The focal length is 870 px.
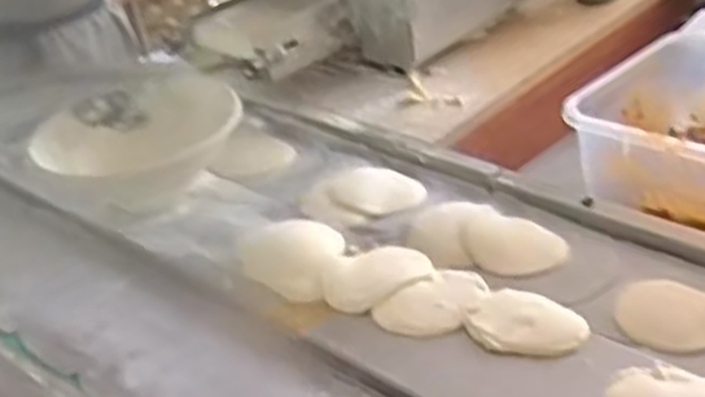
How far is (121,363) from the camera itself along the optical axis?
792 millimetres

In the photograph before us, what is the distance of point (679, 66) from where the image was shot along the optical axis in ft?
3.406

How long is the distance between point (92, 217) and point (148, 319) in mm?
224

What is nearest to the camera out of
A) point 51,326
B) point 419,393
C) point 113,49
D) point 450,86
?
point 419,393

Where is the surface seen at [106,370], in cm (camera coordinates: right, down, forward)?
(-21.2, 15.1, 78.7)

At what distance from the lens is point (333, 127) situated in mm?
1100

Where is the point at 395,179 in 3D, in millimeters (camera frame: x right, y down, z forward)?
(49, -19, 941)

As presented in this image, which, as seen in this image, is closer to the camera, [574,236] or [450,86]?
[574,236]

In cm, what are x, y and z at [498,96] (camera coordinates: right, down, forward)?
(18.9, -13.0, 111.5)

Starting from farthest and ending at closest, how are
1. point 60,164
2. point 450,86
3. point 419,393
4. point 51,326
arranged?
point 450,86 > point 60,164 > point 51,326 > point 419,393

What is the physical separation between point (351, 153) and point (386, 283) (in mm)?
311

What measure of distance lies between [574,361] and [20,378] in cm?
48.2

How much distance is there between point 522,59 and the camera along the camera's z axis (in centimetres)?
120.8

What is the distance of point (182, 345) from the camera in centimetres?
79.4

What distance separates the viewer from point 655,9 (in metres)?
1.289

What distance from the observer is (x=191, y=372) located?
76.2 cm

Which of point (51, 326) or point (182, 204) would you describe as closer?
point (51, 326)

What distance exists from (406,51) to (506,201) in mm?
319

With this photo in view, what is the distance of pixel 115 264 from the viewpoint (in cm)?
92.5

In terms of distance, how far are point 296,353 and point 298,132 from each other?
1.418 feet

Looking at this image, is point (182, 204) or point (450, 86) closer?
point (182, 204)

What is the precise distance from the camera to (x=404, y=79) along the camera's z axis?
3.875 feet

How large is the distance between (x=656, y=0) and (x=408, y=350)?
82.9 centimetres
